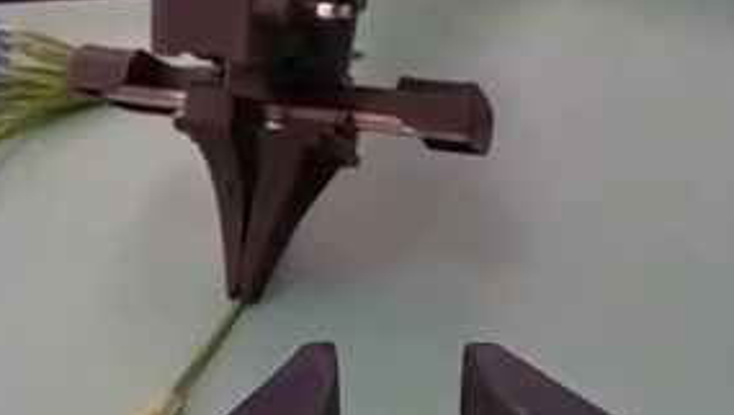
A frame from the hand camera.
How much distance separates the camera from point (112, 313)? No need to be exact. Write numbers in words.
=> thirty-five centimetres
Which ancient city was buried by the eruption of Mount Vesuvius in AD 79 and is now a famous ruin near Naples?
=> The city was Pompeii.
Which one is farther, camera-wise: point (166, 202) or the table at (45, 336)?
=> point (166, 202)
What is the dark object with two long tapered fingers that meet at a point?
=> It is a robotic gripper.
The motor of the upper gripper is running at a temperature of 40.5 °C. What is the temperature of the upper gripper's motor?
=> 40.5 °C
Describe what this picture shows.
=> A dark robotic gripper with its fingers closed is at the end of a thin green stem-like object over a pale surface, with the tips of another gripper at the bottom edge.
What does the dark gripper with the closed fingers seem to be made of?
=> It seems to be made mostly of dark plastic, with some metal parts.
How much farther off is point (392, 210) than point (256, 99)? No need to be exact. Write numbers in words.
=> nine centimetres
